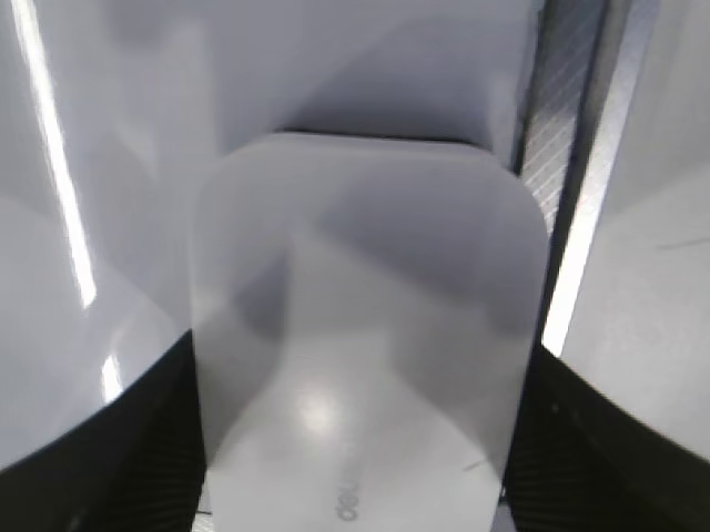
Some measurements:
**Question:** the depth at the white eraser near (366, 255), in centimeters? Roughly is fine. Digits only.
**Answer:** 9

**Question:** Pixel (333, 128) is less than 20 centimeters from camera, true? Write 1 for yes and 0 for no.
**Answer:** 1

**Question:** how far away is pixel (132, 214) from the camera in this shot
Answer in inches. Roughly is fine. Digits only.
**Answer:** 5

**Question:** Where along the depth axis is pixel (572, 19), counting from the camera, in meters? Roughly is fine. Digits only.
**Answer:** 0.10

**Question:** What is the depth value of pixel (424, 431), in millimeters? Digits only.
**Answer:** 104

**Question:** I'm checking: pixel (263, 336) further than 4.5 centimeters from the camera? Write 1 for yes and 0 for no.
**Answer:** 1

